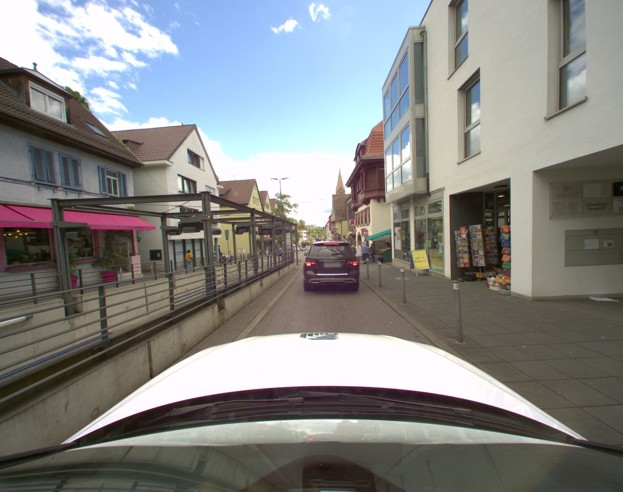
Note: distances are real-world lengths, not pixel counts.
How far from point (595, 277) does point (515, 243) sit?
5.62 ft

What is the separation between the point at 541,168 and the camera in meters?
5.14

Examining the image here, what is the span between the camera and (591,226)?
528 centimetres

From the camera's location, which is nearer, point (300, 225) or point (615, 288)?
point (615, 288)

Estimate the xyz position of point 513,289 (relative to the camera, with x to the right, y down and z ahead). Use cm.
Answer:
(496, 111, 585)

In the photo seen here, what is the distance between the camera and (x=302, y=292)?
25.8 ft

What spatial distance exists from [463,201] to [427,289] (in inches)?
146

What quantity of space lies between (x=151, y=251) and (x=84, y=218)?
293 inches

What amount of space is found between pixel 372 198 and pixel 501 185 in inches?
550

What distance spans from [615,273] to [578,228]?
4.42 ft

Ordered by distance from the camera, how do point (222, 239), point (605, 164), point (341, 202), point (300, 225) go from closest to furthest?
point (605, 164) < point (300, 225) < point (222, 239) < point (341, 202)

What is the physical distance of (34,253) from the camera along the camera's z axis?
39.7ft

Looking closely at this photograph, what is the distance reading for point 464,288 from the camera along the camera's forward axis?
702cm

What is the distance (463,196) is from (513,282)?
376 cm

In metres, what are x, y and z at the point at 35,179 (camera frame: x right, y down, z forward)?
(-11.99, -2.74, 9.97)

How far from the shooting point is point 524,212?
17.9ft

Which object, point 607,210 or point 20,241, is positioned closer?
point 607,210

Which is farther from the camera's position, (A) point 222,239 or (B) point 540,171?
(A) point 222,239

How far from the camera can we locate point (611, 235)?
5.28m

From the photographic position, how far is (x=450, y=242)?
28.2 ft

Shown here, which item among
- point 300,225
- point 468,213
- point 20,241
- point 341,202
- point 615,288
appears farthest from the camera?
point 341,202

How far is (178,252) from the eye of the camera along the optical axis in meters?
19.6

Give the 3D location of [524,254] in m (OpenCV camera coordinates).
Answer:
(4.94, 0.23, 5.51)
